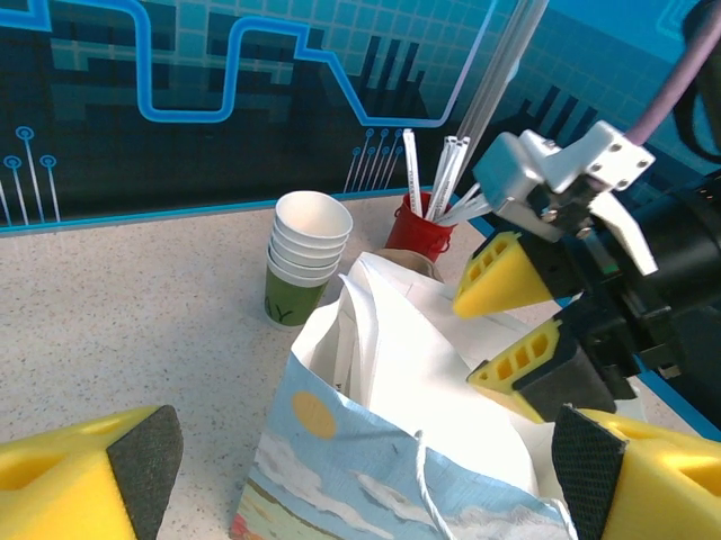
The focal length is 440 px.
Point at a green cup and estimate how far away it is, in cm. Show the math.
Position in the image: (291, 300)
Edges: (265, 289), (319, 301)
Span in the image = √((319 − 265)² + (301 − 289)²) = 55 px
True span ≈ 6.8 cm
Depth = focal length × true span / span in the image = 440 × 6.8 / 55 = 54.4 cm
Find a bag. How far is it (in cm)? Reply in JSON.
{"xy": [339, 471], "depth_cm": 24.8}
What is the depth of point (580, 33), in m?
0.77
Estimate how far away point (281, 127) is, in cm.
72.7
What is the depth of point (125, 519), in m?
0.07
